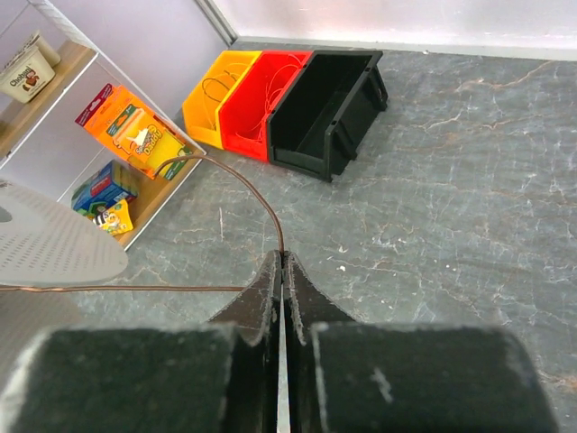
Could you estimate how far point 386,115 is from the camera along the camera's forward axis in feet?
1.670

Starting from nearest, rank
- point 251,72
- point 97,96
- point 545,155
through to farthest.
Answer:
1. point 545,155
2. point 251,72
3. point 97,96

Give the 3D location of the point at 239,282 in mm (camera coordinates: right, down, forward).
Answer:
(-67, 92, 495)

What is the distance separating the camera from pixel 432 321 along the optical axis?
35.0cm

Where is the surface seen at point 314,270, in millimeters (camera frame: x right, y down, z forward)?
(34, 67, 445)

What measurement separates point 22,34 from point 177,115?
1.019 feet

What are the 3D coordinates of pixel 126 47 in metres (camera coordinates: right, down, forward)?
(-0.358, -0.379, 0.779)

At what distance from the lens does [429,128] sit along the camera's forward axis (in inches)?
18.20

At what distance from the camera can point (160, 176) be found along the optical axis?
706 mm

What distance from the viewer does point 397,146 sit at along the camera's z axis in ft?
1.555

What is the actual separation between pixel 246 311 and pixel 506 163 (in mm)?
405

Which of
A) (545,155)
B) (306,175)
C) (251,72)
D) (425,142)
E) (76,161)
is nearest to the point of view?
(545,155)

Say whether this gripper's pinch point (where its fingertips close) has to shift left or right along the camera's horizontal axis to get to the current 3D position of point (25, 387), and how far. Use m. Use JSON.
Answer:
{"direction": "left", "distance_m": 0.021}

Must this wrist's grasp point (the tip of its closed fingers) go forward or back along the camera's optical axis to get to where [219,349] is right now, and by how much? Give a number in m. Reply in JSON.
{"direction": "back", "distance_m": 0.117}

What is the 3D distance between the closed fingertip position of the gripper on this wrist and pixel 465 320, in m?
0.267

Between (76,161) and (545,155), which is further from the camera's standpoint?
(76,161)

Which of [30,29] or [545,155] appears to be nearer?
[545,155]

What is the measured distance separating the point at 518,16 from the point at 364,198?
302mm

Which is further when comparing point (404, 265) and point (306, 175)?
point (306, 175)

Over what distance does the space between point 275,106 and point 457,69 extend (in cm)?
26.1

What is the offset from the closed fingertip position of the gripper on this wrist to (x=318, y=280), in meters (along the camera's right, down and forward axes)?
(0.041, 0.060, 0.285)

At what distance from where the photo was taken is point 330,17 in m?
0.651

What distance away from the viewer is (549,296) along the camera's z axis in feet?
1.025

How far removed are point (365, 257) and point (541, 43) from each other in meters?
0.358

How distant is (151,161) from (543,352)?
0.619 metres

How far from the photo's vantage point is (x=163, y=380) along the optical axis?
0.031 m

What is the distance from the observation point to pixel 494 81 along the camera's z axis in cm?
44.8
